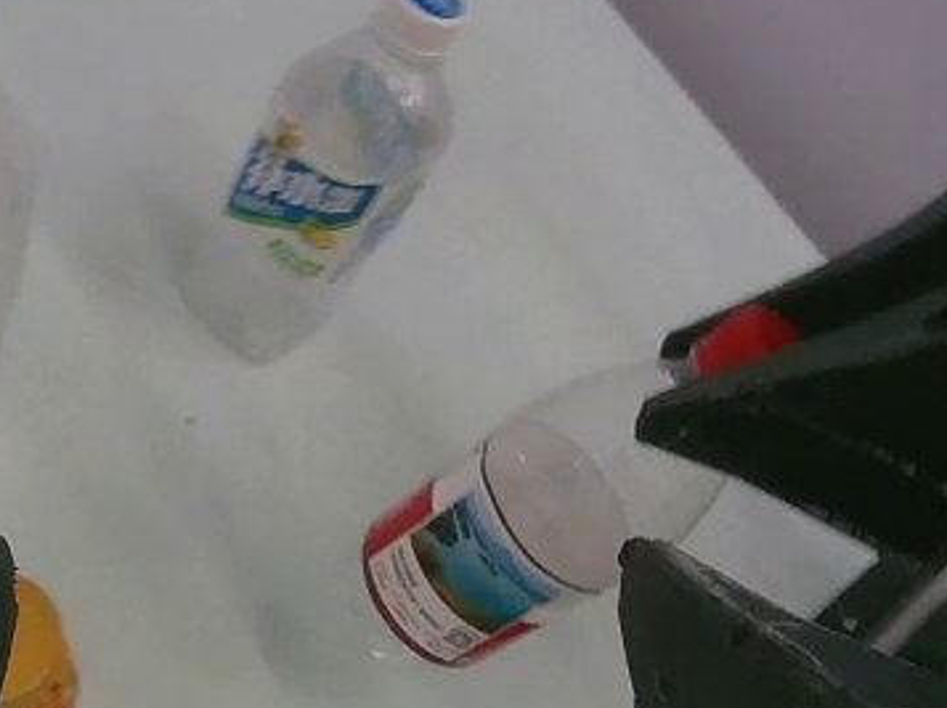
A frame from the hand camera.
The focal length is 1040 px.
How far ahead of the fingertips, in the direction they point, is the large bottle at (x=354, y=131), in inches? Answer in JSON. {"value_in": 10.1}
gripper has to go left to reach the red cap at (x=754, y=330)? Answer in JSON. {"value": false}
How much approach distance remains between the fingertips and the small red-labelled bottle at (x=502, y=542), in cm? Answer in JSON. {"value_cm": 9.5}
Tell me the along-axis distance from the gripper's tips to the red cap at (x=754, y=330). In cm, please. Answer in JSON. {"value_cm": 12.2}
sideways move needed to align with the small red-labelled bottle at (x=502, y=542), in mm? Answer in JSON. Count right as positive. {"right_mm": 56}
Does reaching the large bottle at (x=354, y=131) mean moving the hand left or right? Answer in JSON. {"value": "right"}
